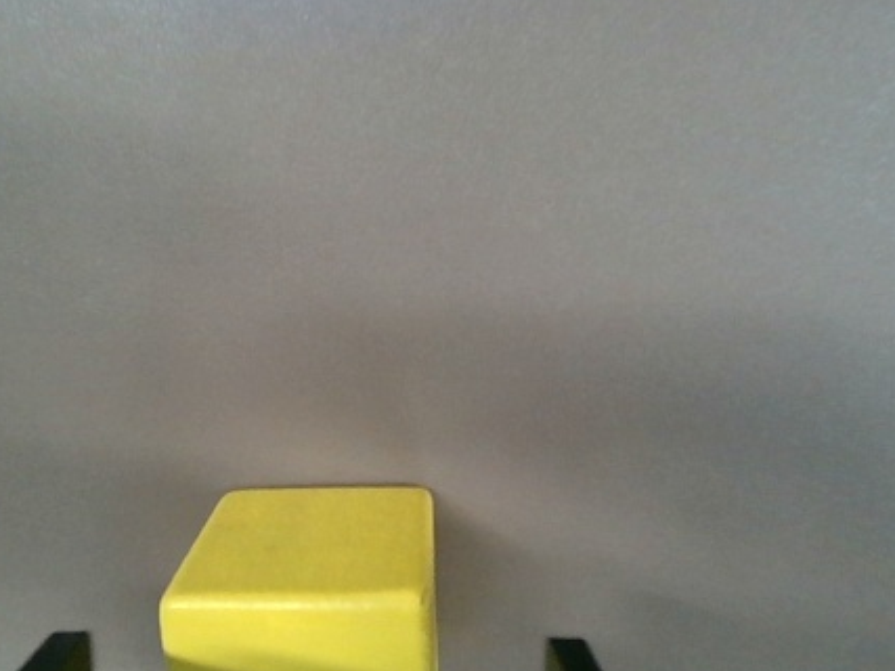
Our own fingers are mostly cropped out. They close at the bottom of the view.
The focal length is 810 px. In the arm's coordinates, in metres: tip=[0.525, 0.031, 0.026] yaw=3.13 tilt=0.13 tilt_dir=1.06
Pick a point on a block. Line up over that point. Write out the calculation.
Block: at (313, 665)
Where the gripper would land: (327, 661)
Gap right in the picture ~ 0.000 m
Gap up in the picture ~ 0.011 m
Picture right, in the arm's axes = (cos(yaw), sin(yaw)) = (cos(3.13), sin(3.13)) = (-1.000, 0.012)
Picture up, in the arm's axes = (-sin(yaw), cos(yaw)) = (-0.012, -1.000)
Move = gap right * picture right + gap up * picture up = 0.000 * (-1.000, 0.012) + 0.011 * (-0.012, -1.000) = (0.000, -0.011) m
Target = tip + move = (0.525, 0.031) + (0.000, -0.011) = (0.525, 0.020) m
Length of the move = sqrt(0.000**2 + (-0.011)**2) = 0.011 m
Lined up before moving (within 0.02 m)? 0.011 < 0.02, so yes
